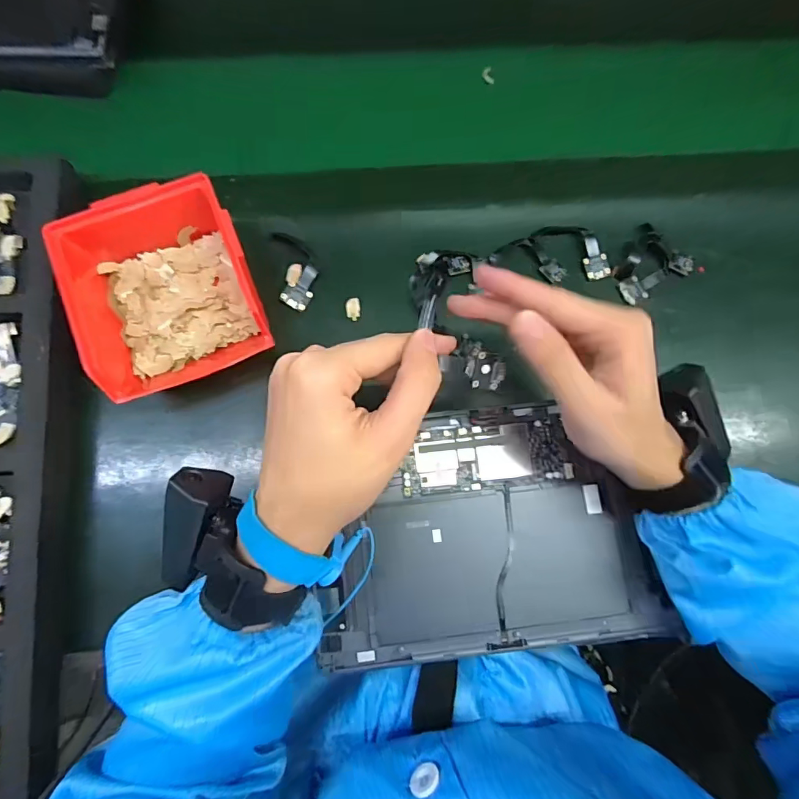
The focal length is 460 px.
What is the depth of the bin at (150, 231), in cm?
34.2
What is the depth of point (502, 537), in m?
0.319
